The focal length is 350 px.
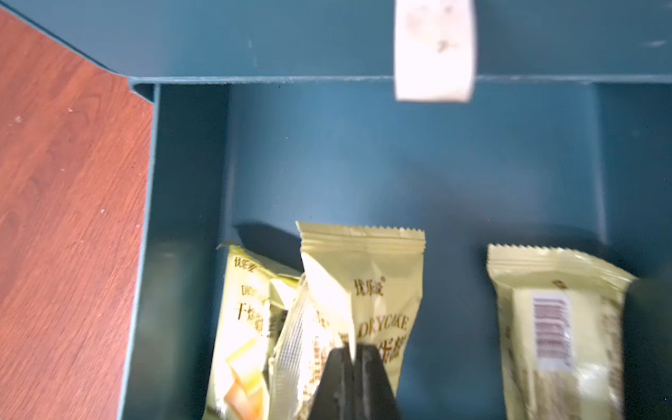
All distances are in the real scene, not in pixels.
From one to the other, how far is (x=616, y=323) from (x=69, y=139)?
0.37 metres

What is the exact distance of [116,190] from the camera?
0.922ft

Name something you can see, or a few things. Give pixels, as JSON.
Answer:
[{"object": "pale cookie packet", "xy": [362, 284]}]

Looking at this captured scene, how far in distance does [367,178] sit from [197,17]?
0.341 ft

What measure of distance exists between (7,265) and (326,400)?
1.072ft

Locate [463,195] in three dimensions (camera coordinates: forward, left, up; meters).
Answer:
(0.160, -0.059, 0.007)

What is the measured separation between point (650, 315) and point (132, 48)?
190 mm

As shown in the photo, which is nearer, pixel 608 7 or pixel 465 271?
pixel 608 7

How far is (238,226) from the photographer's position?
177mm

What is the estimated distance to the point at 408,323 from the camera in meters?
0.10

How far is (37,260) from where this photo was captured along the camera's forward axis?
0.28 meters

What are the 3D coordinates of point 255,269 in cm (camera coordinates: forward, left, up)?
(16.0, 3.4, -2.3)

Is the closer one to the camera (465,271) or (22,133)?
(465,271)

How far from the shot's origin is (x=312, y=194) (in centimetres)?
17.2

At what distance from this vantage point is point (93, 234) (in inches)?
11.00

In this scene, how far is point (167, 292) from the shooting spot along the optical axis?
0.14m

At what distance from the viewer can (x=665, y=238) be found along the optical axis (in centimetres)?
11.8

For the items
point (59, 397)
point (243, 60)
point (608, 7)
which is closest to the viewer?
point (608, 7)
